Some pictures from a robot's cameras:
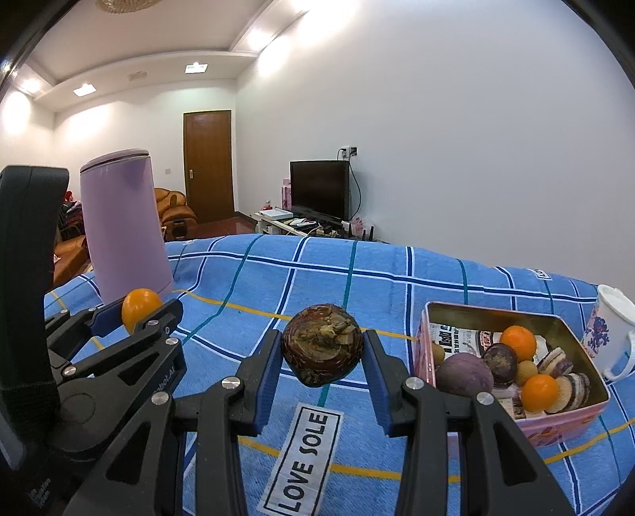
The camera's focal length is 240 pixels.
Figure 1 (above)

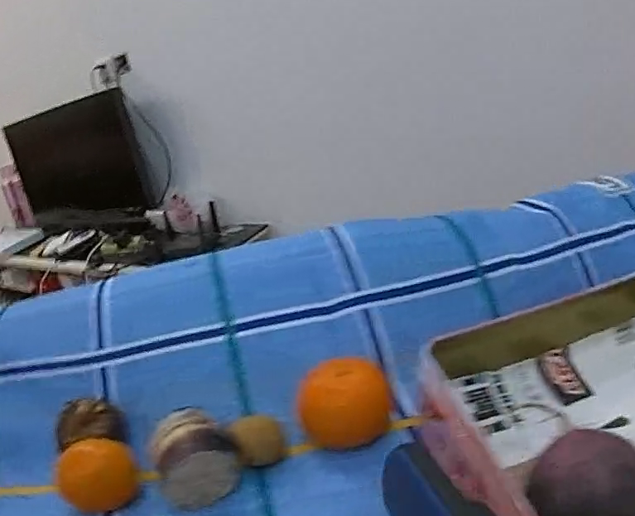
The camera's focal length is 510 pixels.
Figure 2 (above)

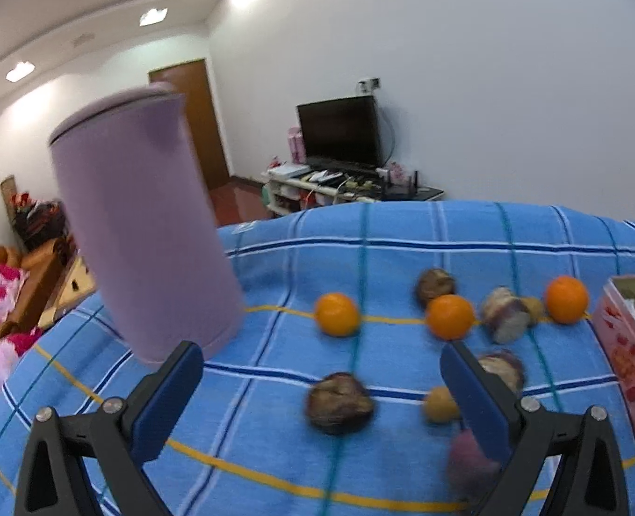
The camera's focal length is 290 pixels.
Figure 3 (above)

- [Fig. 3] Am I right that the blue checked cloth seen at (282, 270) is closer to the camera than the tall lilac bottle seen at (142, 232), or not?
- Nope.
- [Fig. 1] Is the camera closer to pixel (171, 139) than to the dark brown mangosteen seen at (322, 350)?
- Nope.
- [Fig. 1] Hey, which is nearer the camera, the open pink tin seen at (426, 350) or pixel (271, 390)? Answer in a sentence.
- Pixel (271, 390) is nearer the lens.
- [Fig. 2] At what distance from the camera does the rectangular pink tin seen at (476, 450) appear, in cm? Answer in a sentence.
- The depth is 17.5 centimetres.
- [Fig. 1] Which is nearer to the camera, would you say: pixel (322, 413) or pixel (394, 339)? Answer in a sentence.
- Pixel (322, 413) is closer.
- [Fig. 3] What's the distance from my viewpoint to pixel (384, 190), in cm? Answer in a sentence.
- Its depth is about 144.6 centimetres.
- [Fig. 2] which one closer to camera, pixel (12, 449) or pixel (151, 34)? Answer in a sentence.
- The closer one is pixel (12, 449).
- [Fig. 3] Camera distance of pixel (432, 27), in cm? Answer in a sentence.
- That's 101.6 centimetres.
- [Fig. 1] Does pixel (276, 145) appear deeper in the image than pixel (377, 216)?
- Yep.
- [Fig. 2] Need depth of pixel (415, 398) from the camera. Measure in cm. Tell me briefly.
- 26.7 centimetres.
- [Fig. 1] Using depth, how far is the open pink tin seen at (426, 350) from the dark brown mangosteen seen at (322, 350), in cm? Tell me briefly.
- Somewhere around 11.9 centimetres.
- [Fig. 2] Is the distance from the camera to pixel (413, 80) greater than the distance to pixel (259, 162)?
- Nope.
